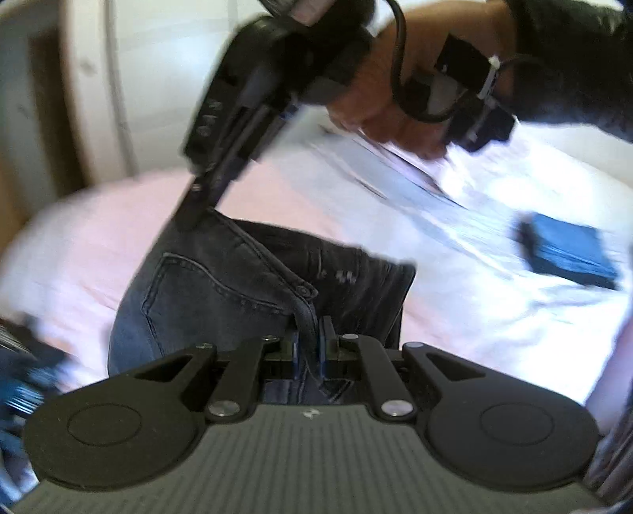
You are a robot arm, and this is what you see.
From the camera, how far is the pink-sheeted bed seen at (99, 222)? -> about 837 mm
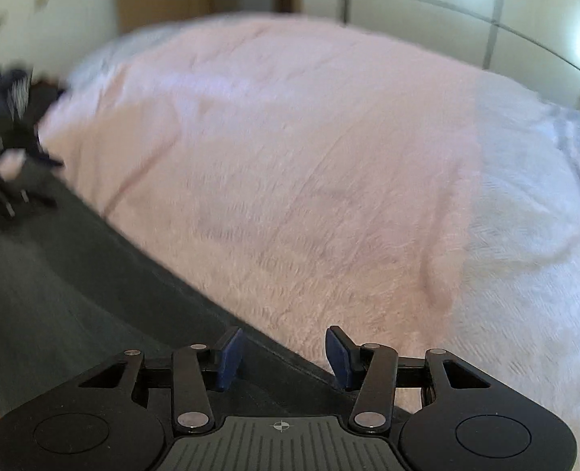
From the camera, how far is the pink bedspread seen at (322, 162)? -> about 303 mm
